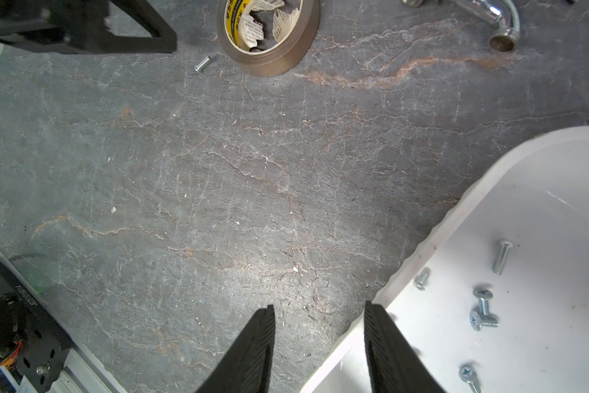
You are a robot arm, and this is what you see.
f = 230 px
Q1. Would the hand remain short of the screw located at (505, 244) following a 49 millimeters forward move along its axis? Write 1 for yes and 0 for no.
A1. 1

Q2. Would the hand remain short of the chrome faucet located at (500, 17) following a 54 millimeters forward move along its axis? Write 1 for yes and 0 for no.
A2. 1

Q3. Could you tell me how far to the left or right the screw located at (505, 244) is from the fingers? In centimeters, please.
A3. 13.0 centimeters right.

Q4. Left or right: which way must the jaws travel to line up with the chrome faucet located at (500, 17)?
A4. Right.

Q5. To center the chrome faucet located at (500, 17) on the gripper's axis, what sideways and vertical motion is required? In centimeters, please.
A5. 12.6 centimeters right, 12.1 centimeters up.

